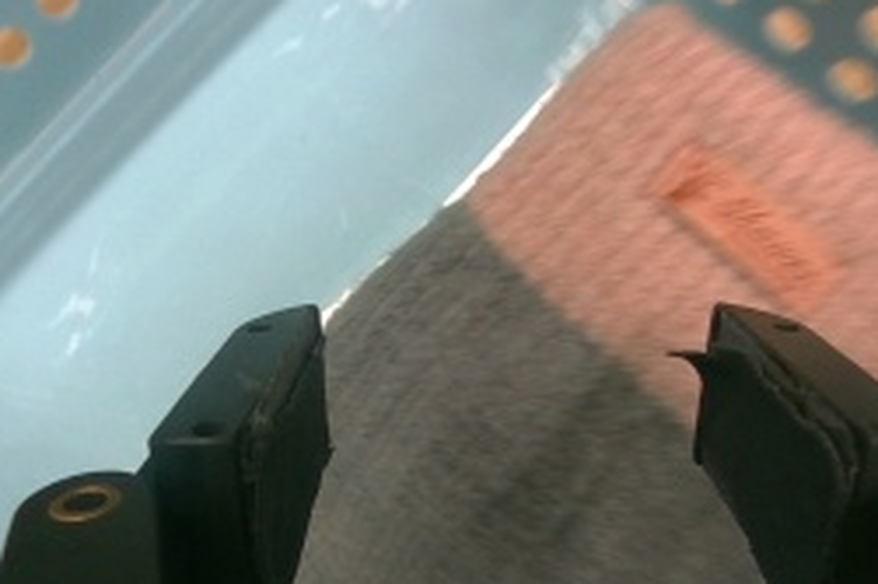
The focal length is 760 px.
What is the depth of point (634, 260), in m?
0.164
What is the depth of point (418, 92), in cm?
17.2
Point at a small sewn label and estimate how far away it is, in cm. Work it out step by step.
Position in the image: (718, 204)
Edges: (669, 166), (830, 290)
Span in the image = sqrt((830 - 669)^2 + (290 - 166)^2) = 203 px
Physical span ≈ 4.2 cm
Distance from the camera = focal length * physical span / span in the image = 760 * 4.2 / 203 = 15.7 cm
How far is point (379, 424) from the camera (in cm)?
16.6
